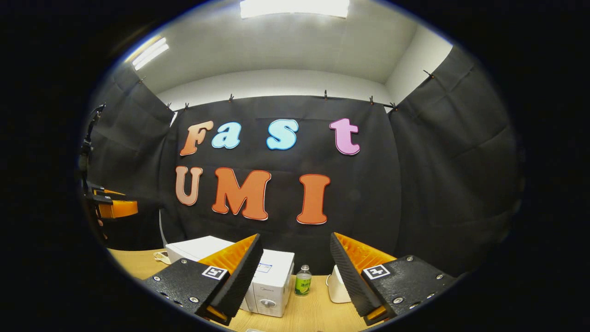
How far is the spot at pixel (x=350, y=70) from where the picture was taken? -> ~1630 mm
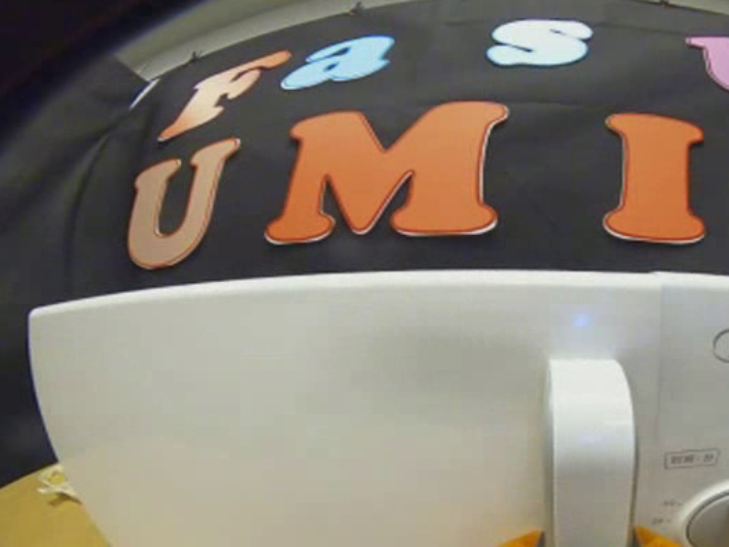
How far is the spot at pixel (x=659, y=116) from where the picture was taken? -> ~514 mm
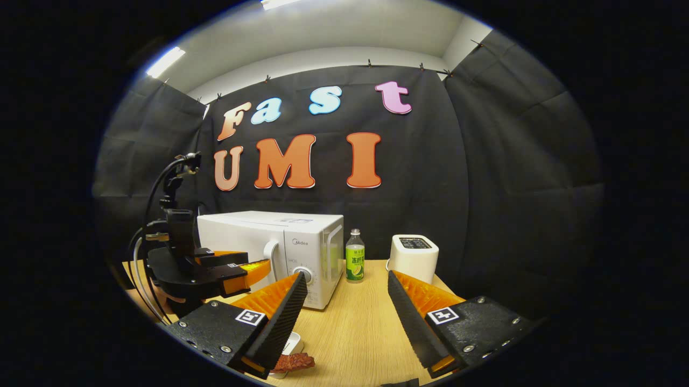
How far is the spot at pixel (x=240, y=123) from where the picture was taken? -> ~863 mm
